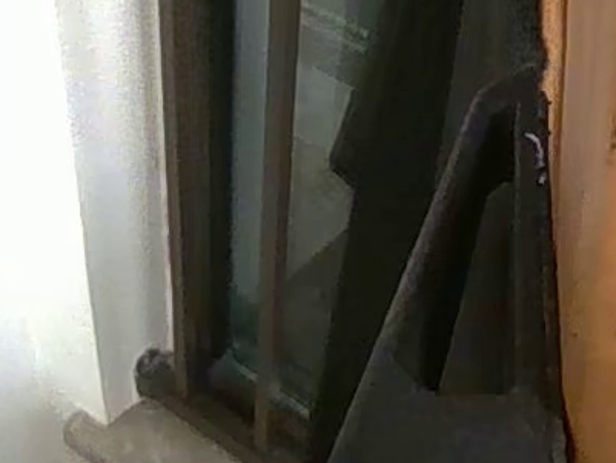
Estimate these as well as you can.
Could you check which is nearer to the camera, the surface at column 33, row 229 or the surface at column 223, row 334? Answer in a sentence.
It looks like the surface at column 33, row 229 is nearer.
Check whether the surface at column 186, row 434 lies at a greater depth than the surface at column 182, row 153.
Yes
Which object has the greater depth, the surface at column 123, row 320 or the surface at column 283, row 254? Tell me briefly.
Probably the surface at column 123, row 320.
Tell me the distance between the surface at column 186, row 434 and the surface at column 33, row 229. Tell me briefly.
Close to 36.3 cm.
